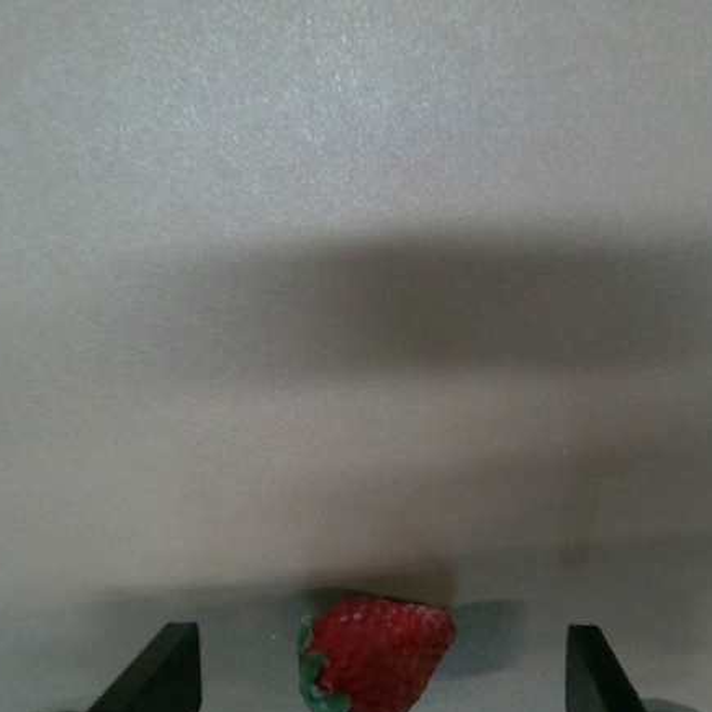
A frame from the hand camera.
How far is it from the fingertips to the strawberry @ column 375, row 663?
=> 2.4 cm
